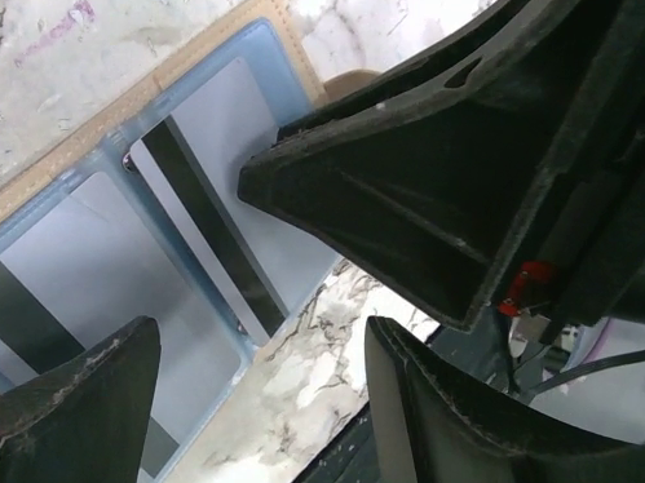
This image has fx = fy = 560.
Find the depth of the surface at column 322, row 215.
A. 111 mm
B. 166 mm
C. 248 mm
B.
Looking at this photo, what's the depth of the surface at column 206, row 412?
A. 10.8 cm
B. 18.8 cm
B.
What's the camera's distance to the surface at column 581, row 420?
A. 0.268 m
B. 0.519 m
B.
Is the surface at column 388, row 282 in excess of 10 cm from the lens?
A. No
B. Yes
B.
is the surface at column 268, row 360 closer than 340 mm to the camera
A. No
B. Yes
B.
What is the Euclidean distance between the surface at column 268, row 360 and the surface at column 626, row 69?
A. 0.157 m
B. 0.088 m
A.
